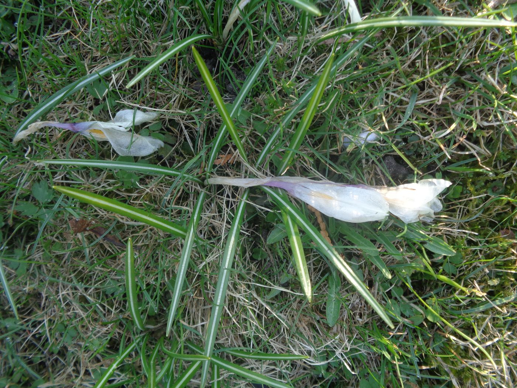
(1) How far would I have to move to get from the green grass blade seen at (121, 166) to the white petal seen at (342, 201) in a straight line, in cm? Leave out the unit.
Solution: 11.9
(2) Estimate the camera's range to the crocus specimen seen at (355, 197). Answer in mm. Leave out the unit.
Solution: 202
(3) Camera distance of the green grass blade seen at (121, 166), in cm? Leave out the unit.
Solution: 21.3
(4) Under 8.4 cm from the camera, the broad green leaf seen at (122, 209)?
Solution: nope
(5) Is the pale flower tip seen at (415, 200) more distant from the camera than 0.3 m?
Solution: nope
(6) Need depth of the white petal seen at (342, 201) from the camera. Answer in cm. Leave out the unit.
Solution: 20.1
